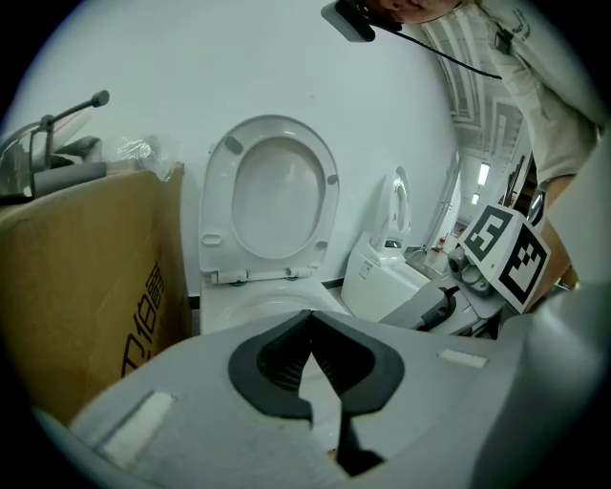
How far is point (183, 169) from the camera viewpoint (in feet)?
1.181

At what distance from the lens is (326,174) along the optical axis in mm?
375

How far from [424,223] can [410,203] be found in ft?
4.373

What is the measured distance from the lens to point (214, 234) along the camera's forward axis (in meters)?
0.276

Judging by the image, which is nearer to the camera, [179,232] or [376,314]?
[179,232]

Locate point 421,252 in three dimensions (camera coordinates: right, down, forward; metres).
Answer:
(2.172, 0.205, 2.290)

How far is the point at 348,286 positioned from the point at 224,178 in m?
0.960

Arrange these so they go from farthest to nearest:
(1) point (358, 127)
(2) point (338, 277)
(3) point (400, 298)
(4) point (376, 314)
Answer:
(2) point (338, 277) > (4) point (376, 314) > (3) point (400, 298) > (1) point (358, 127)

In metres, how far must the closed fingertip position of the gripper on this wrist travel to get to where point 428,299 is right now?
0.141

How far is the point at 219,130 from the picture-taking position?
0.363 metres

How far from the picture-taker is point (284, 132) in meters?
0.283

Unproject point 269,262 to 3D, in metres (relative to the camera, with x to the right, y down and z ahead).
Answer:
(-0.101, 0.056, 0.385)

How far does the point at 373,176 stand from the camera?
32.09 inches

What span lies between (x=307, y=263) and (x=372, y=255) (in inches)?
20.38

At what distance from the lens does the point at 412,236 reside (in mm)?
1716

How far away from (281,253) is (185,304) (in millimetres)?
496

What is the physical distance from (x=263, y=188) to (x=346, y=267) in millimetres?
939

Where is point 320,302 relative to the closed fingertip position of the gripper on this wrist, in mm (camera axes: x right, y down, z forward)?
(34, 131, 306)

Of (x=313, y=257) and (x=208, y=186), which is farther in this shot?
(x=313, y=257)

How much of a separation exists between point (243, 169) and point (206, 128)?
0.293 m

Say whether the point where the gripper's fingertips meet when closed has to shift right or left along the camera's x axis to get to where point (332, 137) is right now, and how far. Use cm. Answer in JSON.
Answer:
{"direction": "right", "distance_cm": 11.3}

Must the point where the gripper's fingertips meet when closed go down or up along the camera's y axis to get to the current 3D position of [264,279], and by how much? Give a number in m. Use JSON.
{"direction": "down", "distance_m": 0.057}

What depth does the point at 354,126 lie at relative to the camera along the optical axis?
1.954 ft

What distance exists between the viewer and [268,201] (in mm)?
336

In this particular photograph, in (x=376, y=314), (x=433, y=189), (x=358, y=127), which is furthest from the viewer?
(x=433, y=189)

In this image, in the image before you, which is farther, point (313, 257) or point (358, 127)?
point (358, 127)

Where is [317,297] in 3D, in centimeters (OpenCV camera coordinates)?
(3.3, 17.0, 42.0)
